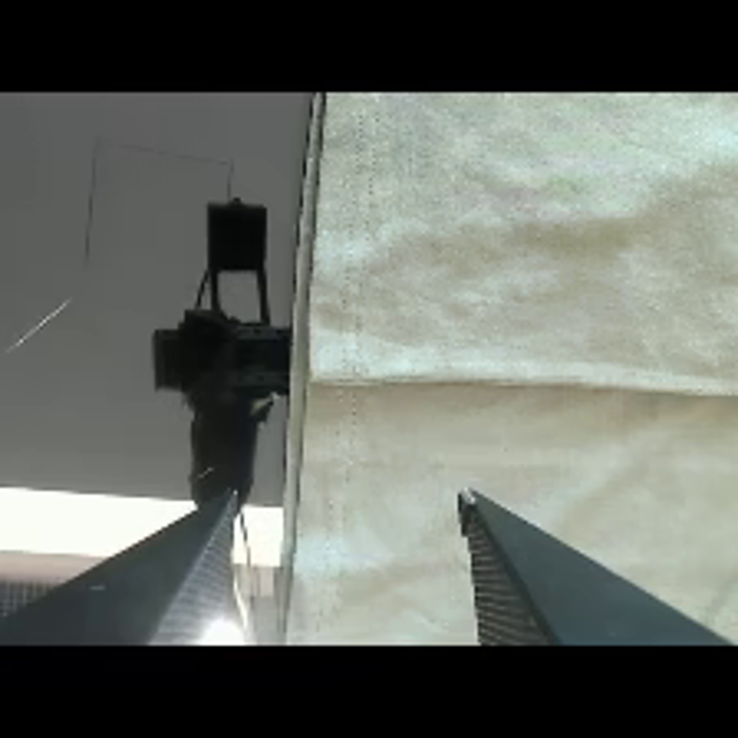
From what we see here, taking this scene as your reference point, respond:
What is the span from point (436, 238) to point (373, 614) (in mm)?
154

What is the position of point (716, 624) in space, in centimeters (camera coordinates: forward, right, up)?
(35.0, 16.4, -10.7)

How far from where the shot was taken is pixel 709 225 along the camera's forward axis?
1.051ft

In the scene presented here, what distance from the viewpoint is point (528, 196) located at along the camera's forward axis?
30.7 centimetres

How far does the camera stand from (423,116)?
0.298 meters

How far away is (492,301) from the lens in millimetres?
311

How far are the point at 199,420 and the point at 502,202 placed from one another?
0.472ft

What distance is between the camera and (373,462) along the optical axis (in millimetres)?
316

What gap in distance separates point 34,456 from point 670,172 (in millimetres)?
273

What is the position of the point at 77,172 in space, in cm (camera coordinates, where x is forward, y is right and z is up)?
(29.0, -9.8, 7.7)

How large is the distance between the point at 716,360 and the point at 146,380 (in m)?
0.232

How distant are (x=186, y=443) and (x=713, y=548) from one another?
22.9 centimetres

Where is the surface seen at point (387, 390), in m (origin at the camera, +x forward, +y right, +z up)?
(0.312, 0.016, -0.003)

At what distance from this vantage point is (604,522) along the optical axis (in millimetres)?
335

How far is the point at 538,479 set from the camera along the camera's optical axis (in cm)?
32.7

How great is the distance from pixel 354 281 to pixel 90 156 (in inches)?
4.21

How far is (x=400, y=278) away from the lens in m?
0.303

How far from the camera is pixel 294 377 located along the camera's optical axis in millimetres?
305
